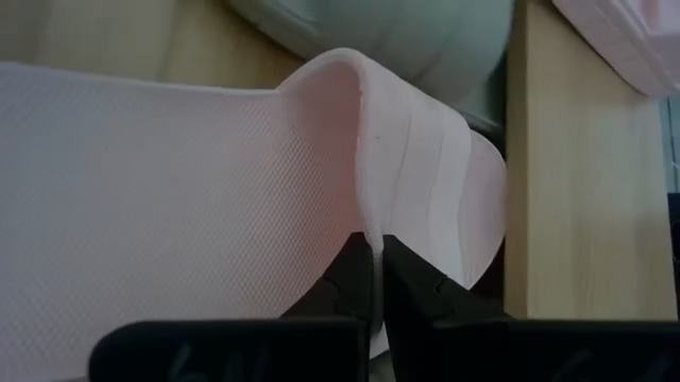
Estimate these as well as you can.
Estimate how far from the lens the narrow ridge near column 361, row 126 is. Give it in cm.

10.9 cm

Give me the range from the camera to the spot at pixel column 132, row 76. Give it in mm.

121 mm

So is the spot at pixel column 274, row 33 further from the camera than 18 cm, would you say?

no

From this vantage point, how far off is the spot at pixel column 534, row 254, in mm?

165 mm

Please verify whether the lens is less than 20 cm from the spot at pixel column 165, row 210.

yes

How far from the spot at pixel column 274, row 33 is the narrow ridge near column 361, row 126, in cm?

6.7 cm

